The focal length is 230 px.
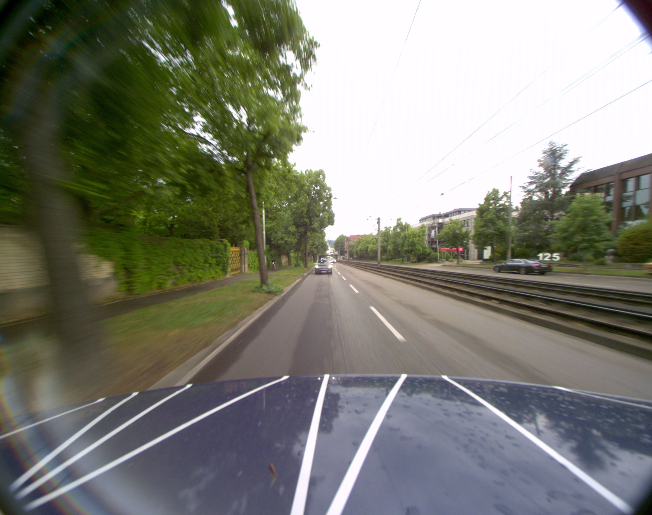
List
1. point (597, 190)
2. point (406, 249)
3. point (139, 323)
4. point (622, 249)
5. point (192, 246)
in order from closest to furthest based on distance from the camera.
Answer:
1. point (139, 323)
2. point (192, 246)
3. point (622, 249)
4. point (597, 190)
5. point (406, 249)

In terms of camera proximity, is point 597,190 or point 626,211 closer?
point 626,211

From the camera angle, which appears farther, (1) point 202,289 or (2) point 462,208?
(2) point 462,208

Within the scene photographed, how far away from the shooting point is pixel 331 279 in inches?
735

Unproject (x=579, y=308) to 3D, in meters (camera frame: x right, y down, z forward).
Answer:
(7.61, 1.47, 6.91)

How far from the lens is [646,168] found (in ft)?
79.0

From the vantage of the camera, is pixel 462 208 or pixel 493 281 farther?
pixel 462 208

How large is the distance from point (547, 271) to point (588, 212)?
574 cm

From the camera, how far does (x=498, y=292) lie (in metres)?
10.0

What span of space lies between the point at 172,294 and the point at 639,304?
1752cm

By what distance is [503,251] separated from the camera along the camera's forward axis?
3703 centimetres

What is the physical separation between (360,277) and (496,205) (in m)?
22.9

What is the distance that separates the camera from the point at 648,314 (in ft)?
20.2

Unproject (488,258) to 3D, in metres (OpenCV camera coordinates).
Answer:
(26.78, -0.26, 38.14)

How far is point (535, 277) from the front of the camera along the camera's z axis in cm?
1972

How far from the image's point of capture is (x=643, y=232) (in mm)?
20040

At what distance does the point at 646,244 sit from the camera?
19.8m

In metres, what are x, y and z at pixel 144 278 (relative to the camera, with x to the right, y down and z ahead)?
(-7.50, 0.76, 9.38)

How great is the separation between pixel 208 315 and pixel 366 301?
17.4ft

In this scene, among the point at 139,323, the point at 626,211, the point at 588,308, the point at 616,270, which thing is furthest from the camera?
the point at 626,211

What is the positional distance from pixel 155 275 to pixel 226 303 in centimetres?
568

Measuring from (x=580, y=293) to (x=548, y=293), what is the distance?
1480mm

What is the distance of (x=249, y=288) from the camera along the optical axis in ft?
36.4
